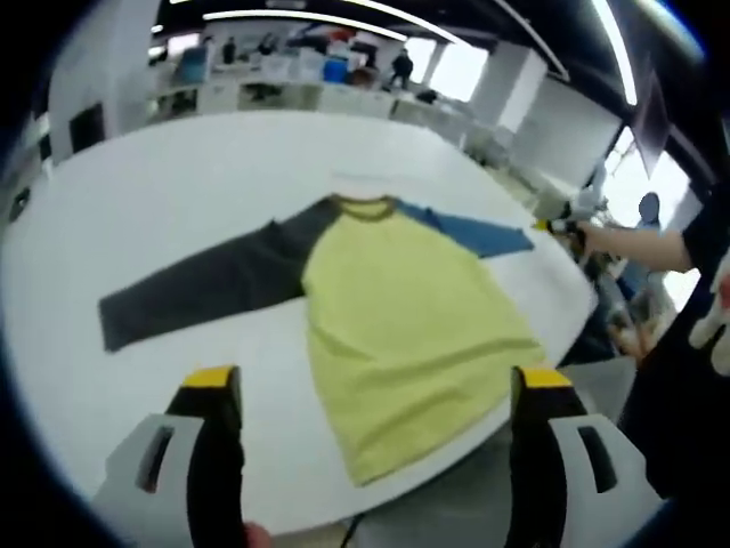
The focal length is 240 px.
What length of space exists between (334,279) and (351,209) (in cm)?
17.1

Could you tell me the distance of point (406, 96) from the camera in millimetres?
2346

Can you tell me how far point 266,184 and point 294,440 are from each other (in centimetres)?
44.2

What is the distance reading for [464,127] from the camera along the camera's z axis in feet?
7.654

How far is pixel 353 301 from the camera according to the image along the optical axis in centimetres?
31.0

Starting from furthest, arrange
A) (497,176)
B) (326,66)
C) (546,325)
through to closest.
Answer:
(497,176) > (326,66) > (546,325)

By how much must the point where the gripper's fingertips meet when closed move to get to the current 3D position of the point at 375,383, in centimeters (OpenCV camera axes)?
(0.4, 7.6, 12.1)

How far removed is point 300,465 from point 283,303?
0.191m

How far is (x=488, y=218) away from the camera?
2.006 ft

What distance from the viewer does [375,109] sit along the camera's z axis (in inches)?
83.24

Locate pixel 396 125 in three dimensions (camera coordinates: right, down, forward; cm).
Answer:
(10.9, -69.8, 103.8)

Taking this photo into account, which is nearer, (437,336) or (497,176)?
(437,336)

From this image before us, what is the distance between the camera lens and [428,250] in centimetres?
42.9

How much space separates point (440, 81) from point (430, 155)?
5.145m

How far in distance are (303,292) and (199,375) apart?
23.0 centimetres

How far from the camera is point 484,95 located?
10.611ft

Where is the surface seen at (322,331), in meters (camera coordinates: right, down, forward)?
(-0.059, 0.072, 0.263)

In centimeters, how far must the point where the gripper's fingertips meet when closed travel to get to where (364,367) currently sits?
14.3

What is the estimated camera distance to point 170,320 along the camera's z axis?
21.1cm

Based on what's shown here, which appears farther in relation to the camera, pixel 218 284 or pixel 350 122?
pixel 350 122

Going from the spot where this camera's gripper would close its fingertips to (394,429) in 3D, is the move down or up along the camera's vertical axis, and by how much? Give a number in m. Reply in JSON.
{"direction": "down", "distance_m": 0.120}

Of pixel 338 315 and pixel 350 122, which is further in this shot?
pixel 350 122

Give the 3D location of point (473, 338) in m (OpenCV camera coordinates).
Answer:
(0.144, 0.102, 0.320)

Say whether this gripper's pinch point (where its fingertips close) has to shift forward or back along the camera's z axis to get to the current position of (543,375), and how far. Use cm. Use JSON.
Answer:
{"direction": "back", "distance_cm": 4.1}

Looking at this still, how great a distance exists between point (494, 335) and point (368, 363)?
0.675ft

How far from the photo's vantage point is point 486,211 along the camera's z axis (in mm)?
636

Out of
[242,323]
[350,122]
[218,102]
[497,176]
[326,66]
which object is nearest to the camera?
[242,323]
